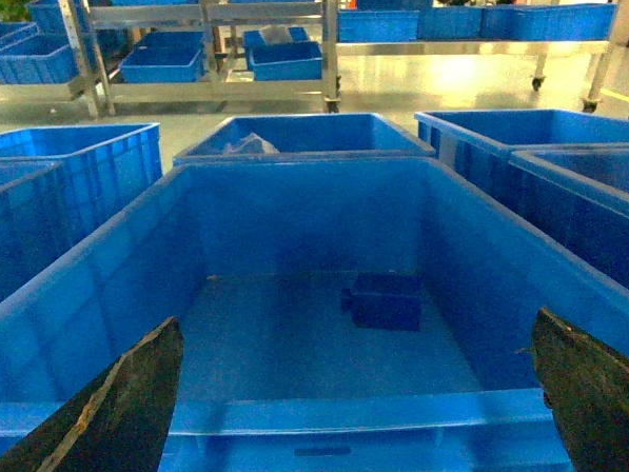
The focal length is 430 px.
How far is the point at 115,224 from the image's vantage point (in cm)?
32.6

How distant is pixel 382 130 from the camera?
0.848 meters

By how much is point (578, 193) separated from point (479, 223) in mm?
122

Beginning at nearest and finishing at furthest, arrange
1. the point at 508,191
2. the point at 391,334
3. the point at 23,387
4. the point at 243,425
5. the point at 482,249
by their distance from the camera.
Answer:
the point at 243,425 < the point at 23,387 < the point at 482,249 < the point at 391,334 < the point at 508,191

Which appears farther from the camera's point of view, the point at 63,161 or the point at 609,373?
the point at 63,161

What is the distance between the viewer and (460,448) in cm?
15.0

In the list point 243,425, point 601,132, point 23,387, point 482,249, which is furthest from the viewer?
point 601,132

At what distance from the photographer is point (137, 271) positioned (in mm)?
356

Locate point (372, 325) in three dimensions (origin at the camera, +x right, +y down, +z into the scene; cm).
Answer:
(6.1, 9.5, 45.0)

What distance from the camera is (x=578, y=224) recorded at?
0.411m

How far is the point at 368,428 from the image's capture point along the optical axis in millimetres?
140

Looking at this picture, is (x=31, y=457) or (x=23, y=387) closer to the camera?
(x=31, y=457)

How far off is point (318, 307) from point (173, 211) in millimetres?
196

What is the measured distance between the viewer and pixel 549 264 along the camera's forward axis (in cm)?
26.2

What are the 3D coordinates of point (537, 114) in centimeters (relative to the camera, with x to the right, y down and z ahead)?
(51.2, -28.0, 97.3)

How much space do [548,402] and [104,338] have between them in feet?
0.929

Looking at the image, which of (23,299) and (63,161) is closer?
(23,299)

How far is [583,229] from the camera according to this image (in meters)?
0.406

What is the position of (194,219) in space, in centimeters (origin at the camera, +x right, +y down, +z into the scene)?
(-15.0, -2.0, 53.2)

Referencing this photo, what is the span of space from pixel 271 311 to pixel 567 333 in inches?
16.97

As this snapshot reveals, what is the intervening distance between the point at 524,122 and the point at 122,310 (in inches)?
37.80

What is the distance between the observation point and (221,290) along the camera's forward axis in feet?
1.782

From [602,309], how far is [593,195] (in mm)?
211
